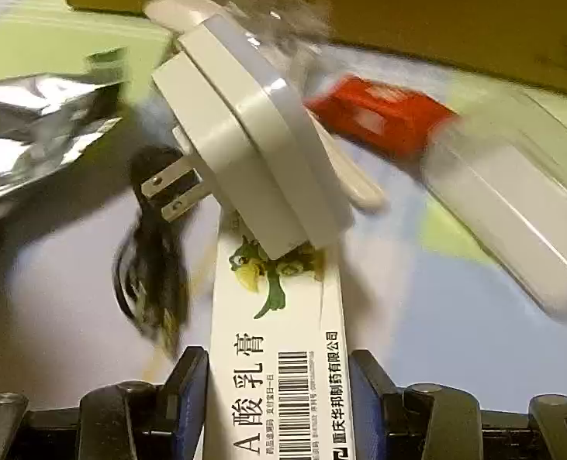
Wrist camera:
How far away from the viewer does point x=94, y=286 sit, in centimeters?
I'd estimate 21.7 centimeters.
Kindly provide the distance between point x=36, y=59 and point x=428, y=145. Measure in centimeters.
It comes to 22.7 centimeters.
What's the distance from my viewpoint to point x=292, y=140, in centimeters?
13.3 centimeters or so.
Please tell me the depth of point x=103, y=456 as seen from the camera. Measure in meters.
The depth is 0.073 meters.
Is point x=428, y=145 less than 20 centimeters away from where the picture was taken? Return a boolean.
False
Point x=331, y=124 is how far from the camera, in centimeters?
26.0 centimeters from the camera.
